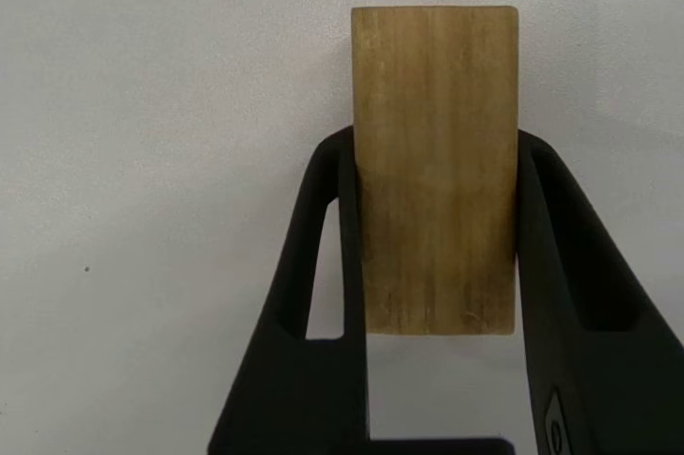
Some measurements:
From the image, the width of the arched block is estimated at 2.8 centimeters.
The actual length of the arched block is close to 5.9 centimeters.
